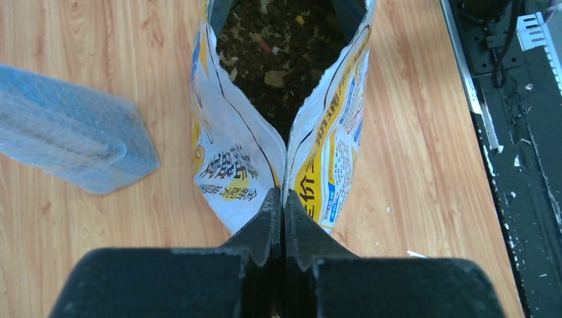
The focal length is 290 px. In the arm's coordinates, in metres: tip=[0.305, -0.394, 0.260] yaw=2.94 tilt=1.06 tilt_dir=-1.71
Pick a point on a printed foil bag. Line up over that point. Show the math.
Printed foil bag: at (317, 161)
Spot straight below the gripper: (303, 203)
Offset right in the image ~ 0.018 m
Offset up in the image ~ 0.021 m
Image right, in the arm's axes = (cos(yaw), sin(yaw)) = (cos(2.94), sin(2.94)) = (-0.980, 0.200)
Image up, in the arm's axes = (-sin(yaw), cos(yaw)) = (-0.200, -0.980)
Move = offset right * image right + offset up * image up = 0.018 * (-0.980, 0.200) + 0.021 * (-0.200, -0.980) = (-0.022, -0.017) m
Target = tip + move = (0.305, -0.394) + (-0.022, -0.017) = (0.283, -0.411) m
Distance to move = sqrt((-0.022)**2 + (-0.017)**2) = 0.028 m
Lined up to begin with (within 0.02 m)? 0.028 >= 0.02, so no
